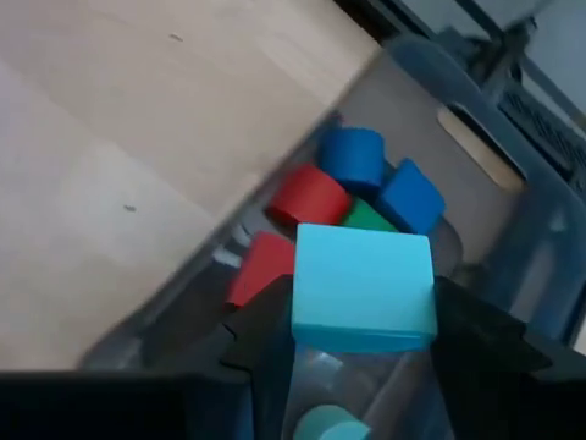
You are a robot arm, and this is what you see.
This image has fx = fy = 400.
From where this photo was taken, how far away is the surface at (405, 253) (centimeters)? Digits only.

9.8

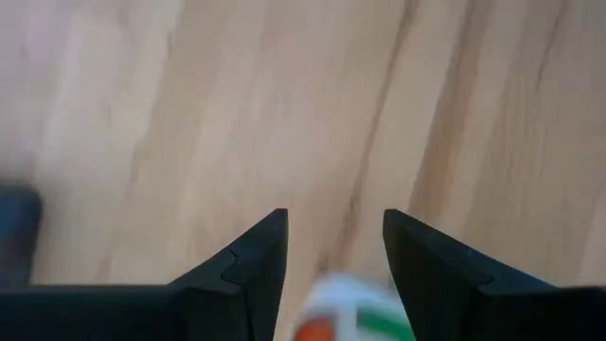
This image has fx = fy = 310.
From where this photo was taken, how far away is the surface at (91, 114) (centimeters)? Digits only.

27.2

